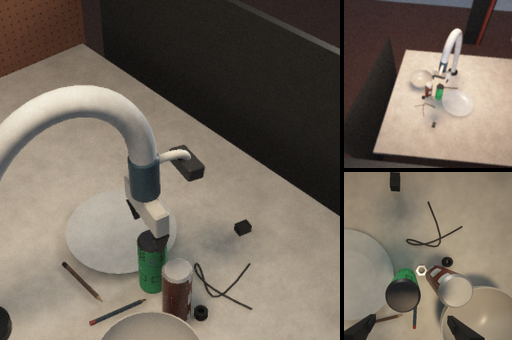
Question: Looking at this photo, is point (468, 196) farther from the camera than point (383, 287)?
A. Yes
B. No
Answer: A. Yes

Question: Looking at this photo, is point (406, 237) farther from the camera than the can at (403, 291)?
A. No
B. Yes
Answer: B. Yes

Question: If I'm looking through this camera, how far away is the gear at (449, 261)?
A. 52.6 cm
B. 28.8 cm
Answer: B. 28.8 cm

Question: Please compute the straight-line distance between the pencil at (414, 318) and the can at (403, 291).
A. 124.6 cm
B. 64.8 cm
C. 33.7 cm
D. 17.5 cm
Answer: D. 17.5 cm

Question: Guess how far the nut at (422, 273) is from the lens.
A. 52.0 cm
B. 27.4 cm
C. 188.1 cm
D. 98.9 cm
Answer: B. 27.4 cm

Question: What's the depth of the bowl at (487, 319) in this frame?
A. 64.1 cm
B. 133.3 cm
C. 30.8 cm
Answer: C. 30.8 cm

